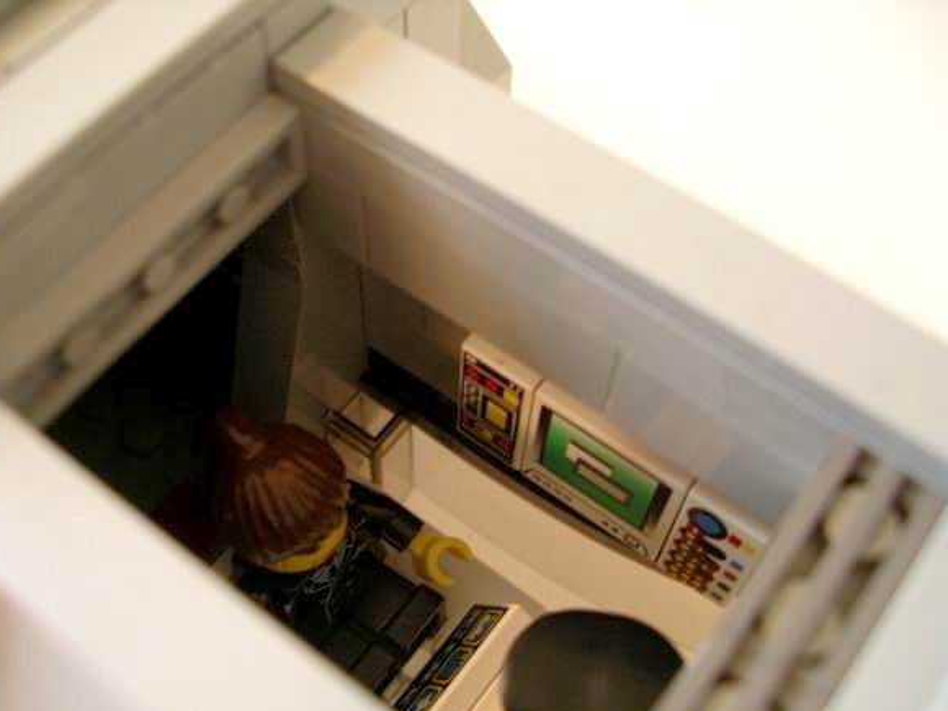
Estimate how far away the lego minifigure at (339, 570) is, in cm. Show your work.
Edges: (210, 449), (443, 620)
Physical span ≈ 2.9 cm
Apparent span = √((443 − 210)² + (620 − 449)²) = 289 px
Focal length ≈ 1120 px
Distance from the camera = focal length × physical span ÷ apparent span = 1120 × 2.9 ÷ 289 = 11.2 cm
